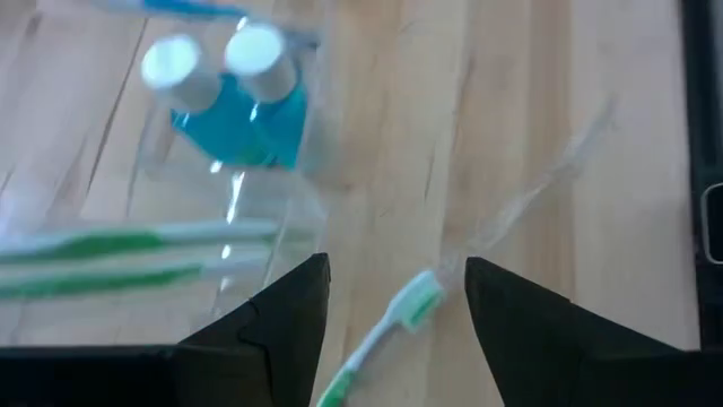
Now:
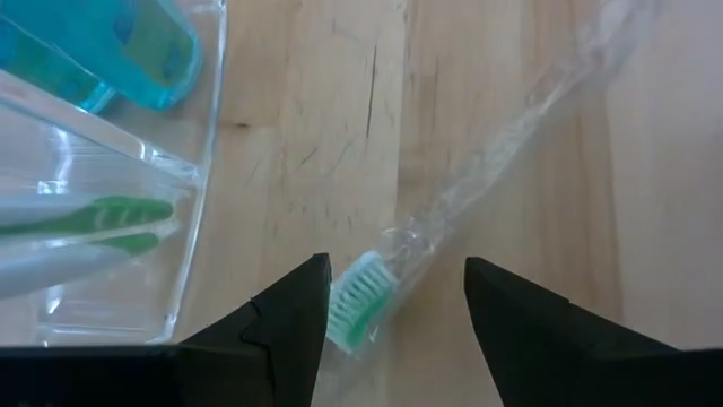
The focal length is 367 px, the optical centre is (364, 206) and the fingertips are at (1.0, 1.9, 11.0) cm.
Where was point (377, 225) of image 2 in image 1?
[428, 255]
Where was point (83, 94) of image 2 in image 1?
[261, 160]
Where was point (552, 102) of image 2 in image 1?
[539, 190]
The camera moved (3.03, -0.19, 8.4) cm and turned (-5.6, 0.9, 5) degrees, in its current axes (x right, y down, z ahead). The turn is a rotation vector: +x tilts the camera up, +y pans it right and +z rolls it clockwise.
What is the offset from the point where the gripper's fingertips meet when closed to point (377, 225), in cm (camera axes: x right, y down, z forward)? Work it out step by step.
In image 1: (428, 255)
Lens distortion: small
Without the rotation = (428, 255) rotated by (5.6, -0.9, -5) degrees = (424, 213)
Disparity in x = 424 - 377 = 47 px
Pixels from centre = 424 - 364 = 60 px
Depth = (focal length · move right - pixels from centre · move ahead) / disparity = (367 · 3.03 - 60 · 8.4) / 47 = (1112.01 - 504) / 47 = 608.01 / 47 = 12.9 cm
Right of the camera = (x - centre x) · depth / focal length = (377 - 364) · 12.9 / 367 = 0.5 cm
Down from the camera = (y - centre y) · depth / focal length = (225 - 206) · 12.9 / 367 = 0.7 cm
From the fingertips = (right, down, depth) - fingertips = (0.5, 0.7, 12.9) - (1.0, 1.9, 11.0) = (-0.5, -1.2, 1.9) cm
Would closing now pinch that exact spot? no
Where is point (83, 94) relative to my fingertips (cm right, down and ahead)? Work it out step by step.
In image 1: (261, 160)
Lens distortion: small
Without the rotation = (261, 160) rotated by (5.6, -0.9, -5) degrees = (248, 132)
Disparity in x = 248 - 83 = 165 px
Pixels from centre = 248 - 364 = -116 px
Depth = (focal length · move right - pixels from centre · move ahead) / disparity = (367 · 3.03 - (-116) · 8.4) / 165 = (1112.01 - (-974.4)) / 165 = 2086.41 / 165 = 12.6 cm
Right of the camera ≈ -9.8 cm
Down from the camera ≈ -3.9 cm
From the fingertips = (right, down, depth) - fingertips = (-9.8, -3.9, 12.6) - (1.0, 1.9, 11.0) = (-10.8, -5.8, 1.6) cm
Would closing now pinch that exact spot? no
